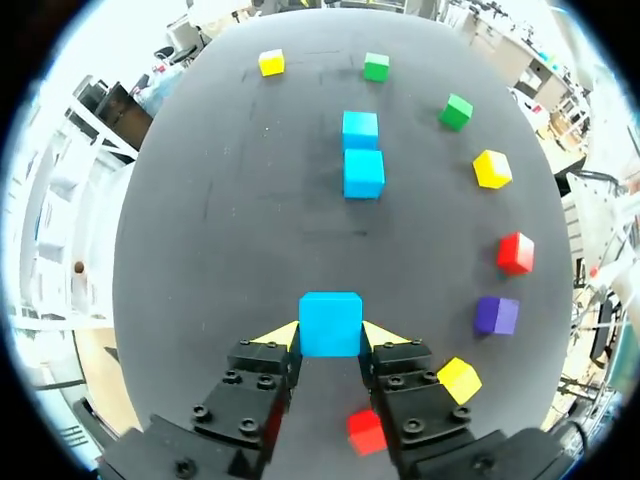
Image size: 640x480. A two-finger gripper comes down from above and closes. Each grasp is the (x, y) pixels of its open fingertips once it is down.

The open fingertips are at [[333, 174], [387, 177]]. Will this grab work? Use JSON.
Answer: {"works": true}

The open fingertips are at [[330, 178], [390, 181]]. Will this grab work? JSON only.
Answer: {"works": true}

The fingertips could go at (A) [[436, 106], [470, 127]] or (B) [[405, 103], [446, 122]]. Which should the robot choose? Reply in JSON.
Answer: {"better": "A", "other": "finger_hits_object"}

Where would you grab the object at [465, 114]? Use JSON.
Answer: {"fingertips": [[435, 105], [471, 128]]}

